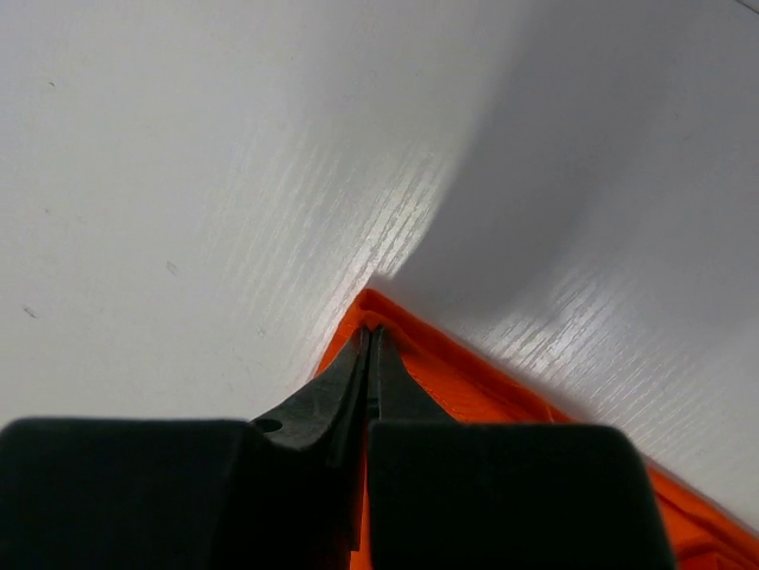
Does the end effector need a leftward or rightward shift to align with the orange cloth @ <476, 392>? Answer: right
What depth would a depth sensor at the camera report for the orange cloth @ <476, 392> (inches)? A rough figure will do. Answer: approx. 6 inches
